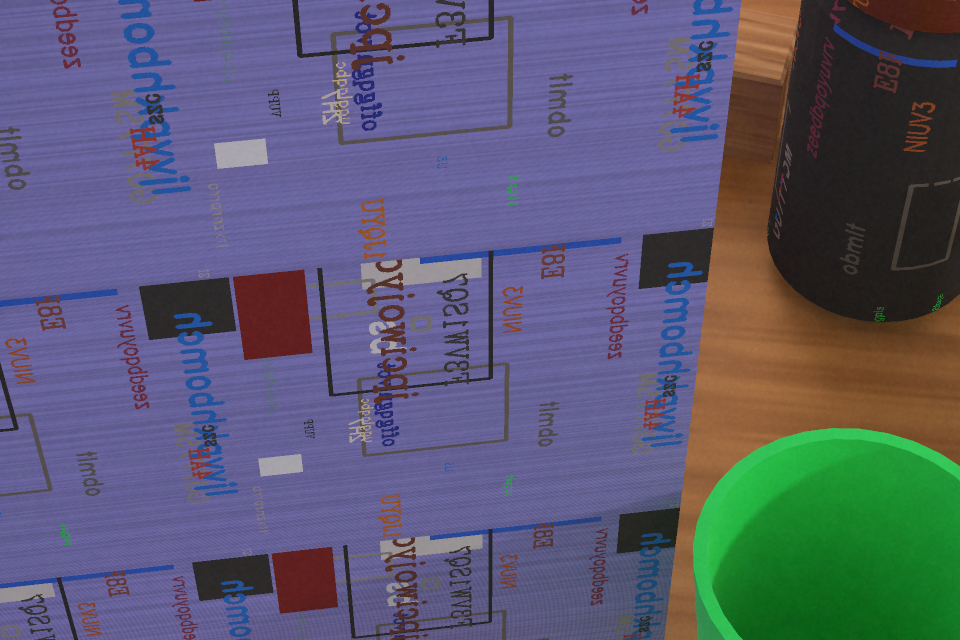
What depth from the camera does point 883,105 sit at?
0.571 meters

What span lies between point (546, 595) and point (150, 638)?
0.091 metres

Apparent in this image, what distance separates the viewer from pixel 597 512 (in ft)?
1.606

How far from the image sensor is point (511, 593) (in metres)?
0.511

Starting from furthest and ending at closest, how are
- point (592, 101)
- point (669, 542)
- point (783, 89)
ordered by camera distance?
point (783, 89) > point (669, 542) > point (592, 101)

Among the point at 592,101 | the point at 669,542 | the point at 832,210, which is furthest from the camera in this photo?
the point at 832,210

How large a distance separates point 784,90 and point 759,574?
0.197 meters

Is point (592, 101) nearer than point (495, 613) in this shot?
Yes

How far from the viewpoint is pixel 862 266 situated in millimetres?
620

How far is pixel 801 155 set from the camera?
60.8 centimetres

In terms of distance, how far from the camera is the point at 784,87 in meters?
0.664

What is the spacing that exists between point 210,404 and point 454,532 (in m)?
0.074

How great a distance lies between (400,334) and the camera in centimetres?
43.1

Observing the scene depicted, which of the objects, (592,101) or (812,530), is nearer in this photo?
(592,101)

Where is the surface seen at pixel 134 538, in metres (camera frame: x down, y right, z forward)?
(0.047, -0.074, 0.474)

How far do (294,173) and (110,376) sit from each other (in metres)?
0.065

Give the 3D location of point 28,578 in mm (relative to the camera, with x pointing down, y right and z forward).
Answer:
(56, -98, 480)

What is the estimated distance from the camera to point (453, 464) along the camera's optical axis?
0.468 metres

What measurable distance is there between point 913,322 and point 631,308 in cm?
23.1

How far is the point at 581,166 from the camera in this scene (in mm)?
400

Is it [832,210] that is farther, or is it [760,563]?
[832,210]

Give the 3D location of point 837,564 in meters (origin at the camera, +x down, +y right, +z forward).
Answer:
(0.058, 0.084, 0.524)

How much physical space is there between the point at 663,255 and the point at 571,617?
0.130 meters
